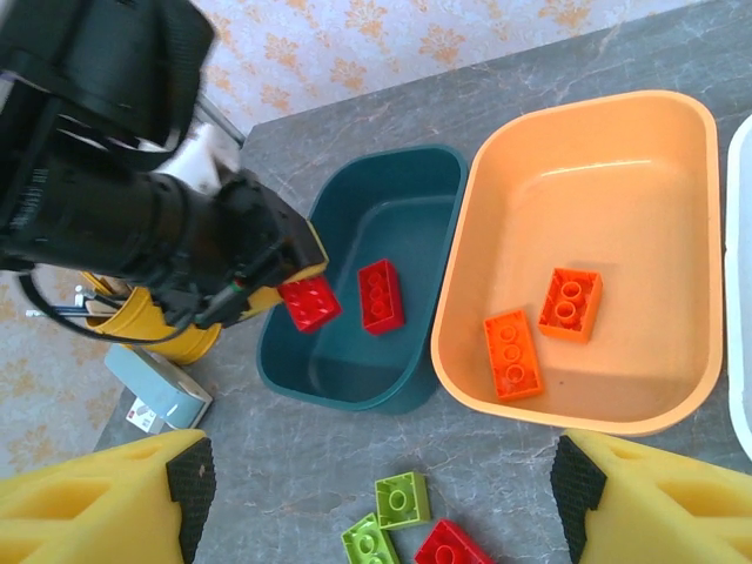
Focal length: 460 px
Say the depth of the lime green brick seen at (401, 494).
[1] 32.8 centimetres
[2] 17.4 centimetres
[3] 116.8 centimetres
[4] 61.9 centimetres
Answer: [1] 32.8 centimetres
Determine the physical width of the lime green brick seen at (401, 494).
[1] 5.5 centimetres
[2] 2.4 centimetres
[3] 8.3 centimetres
[4] 3.6 centimetres
Answer: [4] 3.6 centimetres
